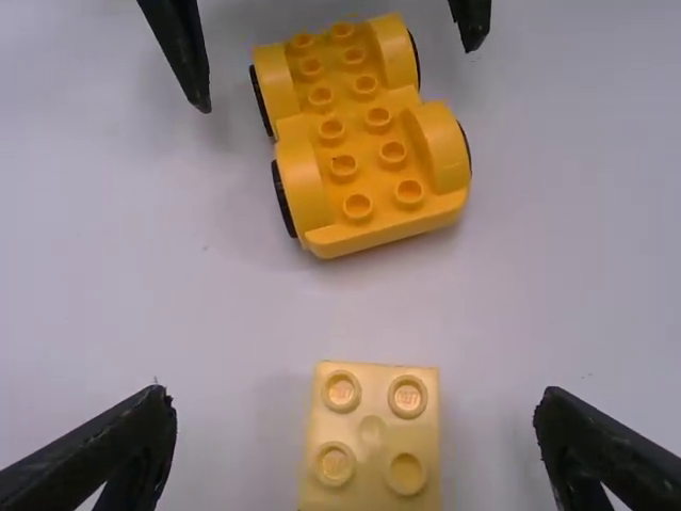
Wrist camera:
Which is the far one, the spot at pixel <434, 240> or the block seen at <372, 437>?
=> The spot at pixel <434, 240> is the farther one.
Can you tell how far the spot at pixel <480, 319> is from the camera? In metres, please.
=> It's roughly 0.127 m from the lens.
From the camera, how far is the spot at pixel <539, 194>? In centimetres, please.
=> It's roughly 14.5 cm from the lens.
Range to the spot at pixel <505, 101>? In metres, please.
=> About 0.166 m.
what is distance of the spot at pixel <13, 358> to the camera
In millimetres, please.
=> It's 136 mm away.
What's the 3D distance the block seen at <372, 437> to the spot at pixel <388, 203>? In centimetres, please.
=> Approximately 6.6 cm.
